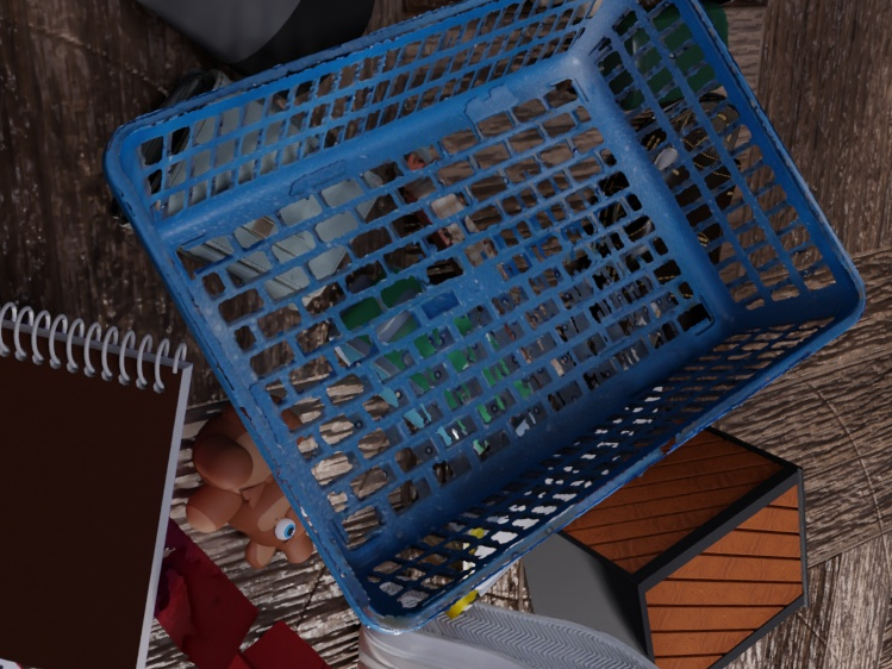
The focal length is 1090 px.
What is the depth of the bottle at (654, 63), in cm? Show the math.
Opposite edges: (597, 49), (725, 47)
Real size across the line of sight ~ 8.6 cm
Size in pixels = sqrt((725 - 597)**2 + (49 - 47)**2) = 128 px
Depth = focal length * real size / size in pixels = 1090 * 8.6 / 128 = 73.2 cm
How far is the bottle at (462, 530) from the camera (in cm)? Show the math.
Opposite edges: (432, 467), (497, 579)
Real size across the line of sight ~ 9.3 cm
Size in pixels = sqrt((497 - 432)**2 + (579 - 467)**2) = 129 px
Depth = focal length * real size / size in pixels = 1090 * 9.3 / 129 = 78.6 cm
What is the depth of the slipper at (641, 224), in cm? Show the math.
Opposite edges: (719, 88), (681, 329)
Real size across the line of sight ~ 18.1 cm
Size in pixels = sqrt((719 - 681)**2 + (329 - 88)**2) = 244 px
Depth = focal length * real size / size in pixels = 1090 * 18.1 / 244 = 80.9 cm
